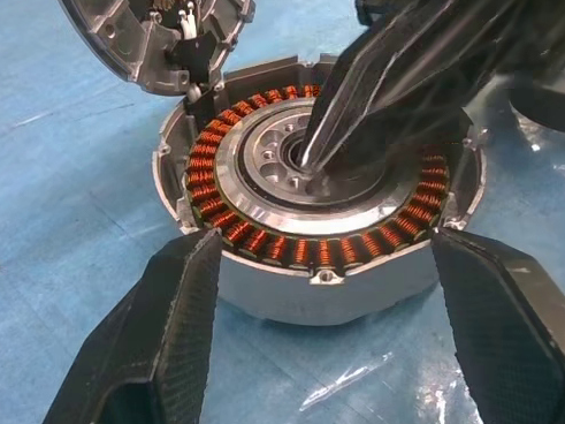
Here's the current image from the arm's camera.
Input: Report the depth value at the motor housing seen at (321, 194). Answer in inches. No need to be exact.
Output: Approx. 5 inches.
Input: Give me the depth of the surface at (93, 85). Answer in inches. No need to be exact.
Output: Approx. 8 inches.
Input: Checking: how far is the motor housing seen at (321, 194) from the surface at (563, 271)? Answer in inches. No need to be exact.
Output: Approx. 3 inches.
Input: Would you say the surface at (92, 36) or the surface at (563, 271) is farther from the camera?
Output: The surface at (563, 271).
